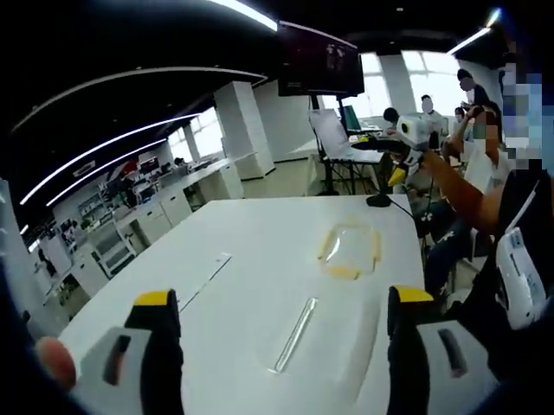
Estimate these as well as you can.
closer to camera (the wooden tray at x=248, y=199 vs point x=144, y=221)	no wooden tray visible
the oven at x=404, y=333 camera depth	no oven in view
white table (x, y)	x=260, y=233
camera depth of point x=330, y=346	9.8 inches
